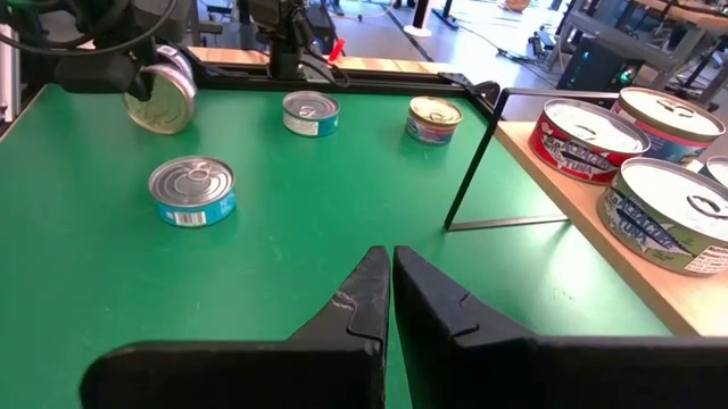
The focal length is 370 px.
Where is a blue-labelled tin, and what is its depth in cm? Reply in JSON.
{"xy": [309, 106], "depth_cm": 55.8}
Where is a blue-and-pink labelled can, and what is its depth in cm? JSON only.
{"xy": [436, 115], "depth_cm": 57.6}
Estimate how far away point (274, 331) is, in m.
0.314
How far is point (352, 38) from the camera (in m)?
3.476
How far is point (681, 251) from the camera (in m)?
0.220
